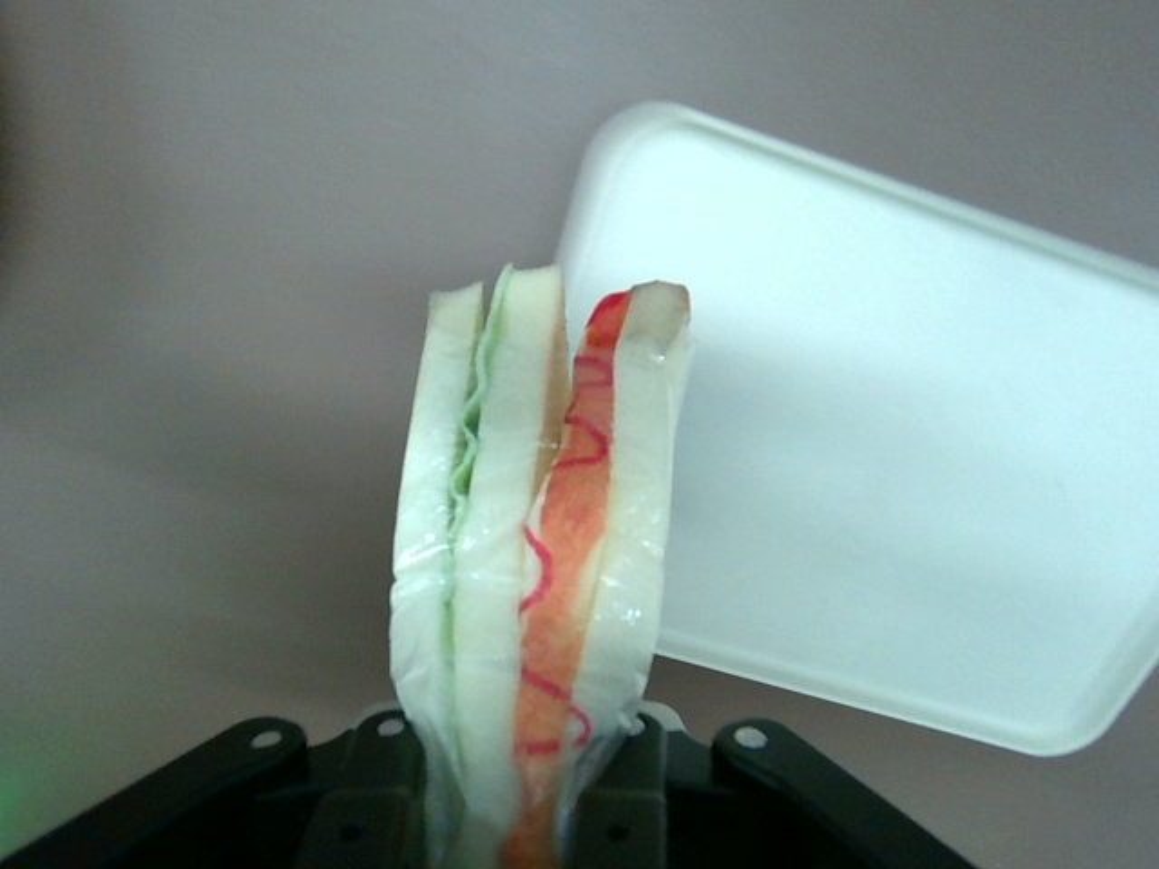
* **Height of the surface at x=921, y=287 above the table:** 0.0 centimetres
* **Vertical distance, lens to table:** 33.4 centimetres
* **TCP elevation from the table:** 20.1 centimetres
